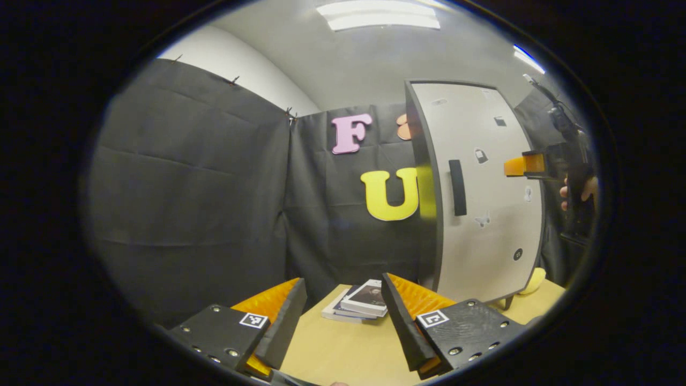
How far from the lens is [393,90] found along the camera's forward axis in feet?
6.928

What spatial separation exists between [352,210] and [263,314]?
3.167 ft

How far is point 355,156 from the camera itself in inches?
43.29

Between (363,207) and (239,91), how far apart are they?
121.2cm

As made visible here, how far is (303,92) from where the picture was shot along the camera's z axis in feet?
7.228

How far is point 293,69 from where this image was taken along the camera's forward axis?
1.704 metres

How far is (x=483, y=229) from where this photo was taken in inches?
12.96

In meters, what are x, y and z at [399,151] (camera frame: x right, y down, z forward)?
(0.375, -0.313, 1.024)

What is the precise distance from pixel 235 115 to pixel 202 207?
640 millimetres

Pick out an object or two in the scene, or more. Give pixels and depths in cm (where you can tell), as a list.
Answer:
- tall grey cabinet (484,177): 34.5 cm
- wooden table (343,349)
- dark vertical handle (457,187): 35.2 cm

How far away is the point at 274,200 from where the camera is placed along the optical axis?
3.449ft

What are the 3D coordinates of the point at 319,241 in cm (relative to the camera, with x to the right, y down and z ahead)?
(-14.2, 34.0, 105.5)

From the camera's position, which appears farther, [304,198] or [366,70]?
[366,70]

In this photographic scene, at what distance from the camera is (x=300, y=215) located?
3.550 feet

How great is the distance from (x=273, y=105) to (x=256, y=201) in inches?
34.92

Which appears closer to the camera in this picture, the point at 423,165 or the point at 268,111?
the point at 423,165

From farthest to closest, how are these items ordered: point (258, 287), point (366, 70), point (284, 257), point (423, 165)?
1. point (366, 70)
2. point (284, 257)
3. point (258, 287)
4. point (423, 165)

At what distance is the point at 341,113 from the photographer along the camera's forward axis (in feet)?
3.987
